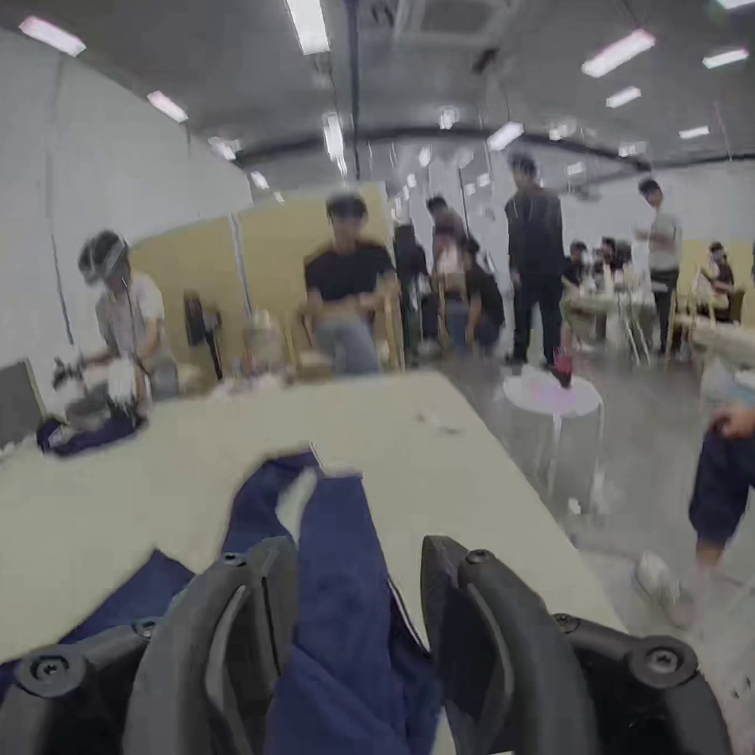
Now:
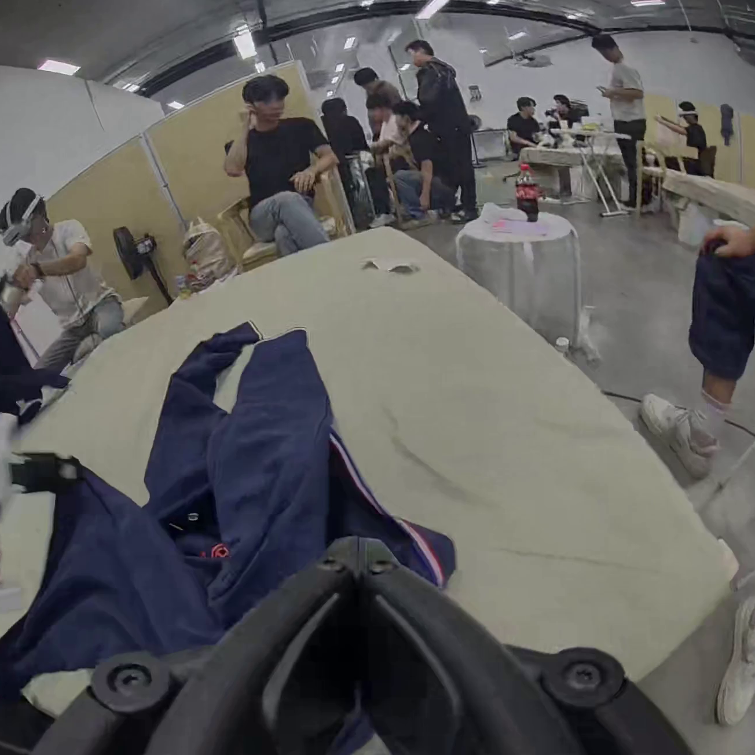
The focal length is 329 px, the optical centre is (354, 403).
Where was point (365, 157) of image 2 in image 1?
[423, 283]
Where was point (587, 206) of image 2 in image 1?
[619, 356]
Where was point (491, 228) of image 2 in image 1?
[527, 394]
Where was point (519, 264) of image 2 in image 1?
[546, 431]
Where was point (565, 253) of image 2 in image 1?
[590, 421]
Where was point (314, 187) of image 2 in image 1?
[376, 311]
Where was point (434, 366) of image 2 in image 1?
[464, 531]
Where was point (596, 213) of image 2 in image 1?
[626, 365]
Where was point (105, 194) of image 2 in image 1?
[185, 258]
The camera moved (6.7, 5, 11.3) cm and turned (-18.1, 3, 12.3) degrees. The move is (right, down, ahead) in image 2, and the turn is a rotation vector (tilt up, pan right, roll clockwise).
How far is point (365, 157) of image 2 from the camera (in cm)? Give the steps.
In image 1: (423, 283)
Lens distortion: too large to triangulate
Estimated depth ~ 254.4 cm
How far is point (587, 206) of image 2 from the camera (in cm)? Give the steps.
In image 1: (619, 356)
Lens distortion: too large to triangulate
Estimated depth ~ 219.4 cm
